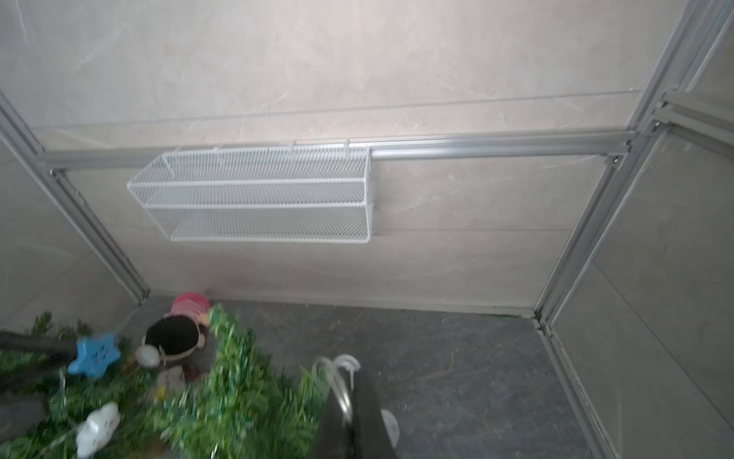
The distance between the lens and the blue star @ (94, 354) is 363 mm.
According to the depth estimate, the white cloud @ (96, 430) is 326 mm from the camera.
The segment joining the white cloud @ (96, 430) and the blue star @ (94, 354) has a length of 94 mm.
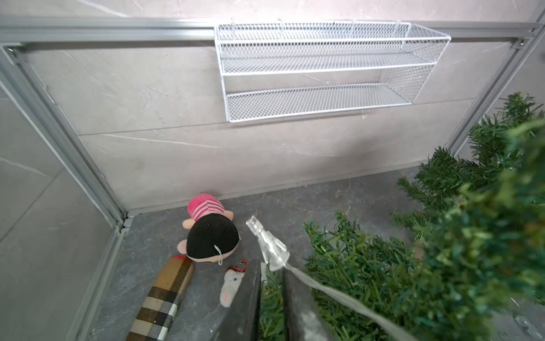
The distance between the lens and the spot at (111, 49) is 356 mm.
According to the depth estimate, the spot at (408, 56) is 405 mm from the camera.
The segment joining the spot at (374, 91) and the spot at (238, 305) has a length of 536 mm.
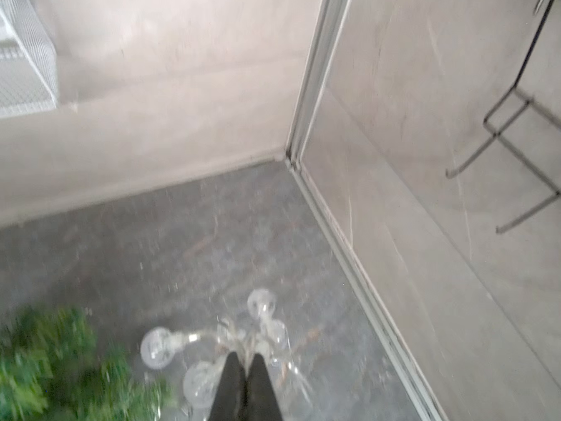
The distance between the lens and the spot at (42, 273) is 466 mm.
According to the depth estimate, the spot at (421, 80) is 401 mm from the camera.
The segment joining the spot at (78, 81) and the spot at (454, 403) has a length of 760 mm.
